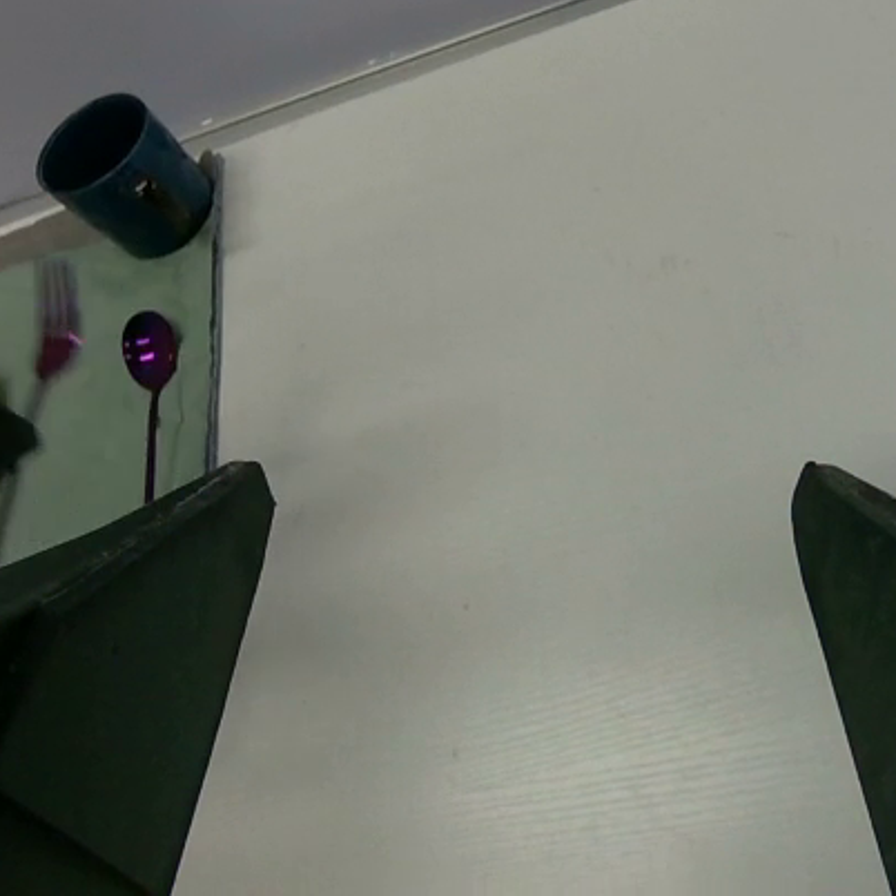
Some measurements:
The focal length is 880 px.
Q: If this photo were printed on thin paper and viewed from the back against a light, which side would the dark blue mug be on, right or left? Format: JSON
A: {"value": "right"}
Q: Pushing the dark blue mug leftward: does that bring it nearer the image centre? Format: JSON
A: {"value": "no"}
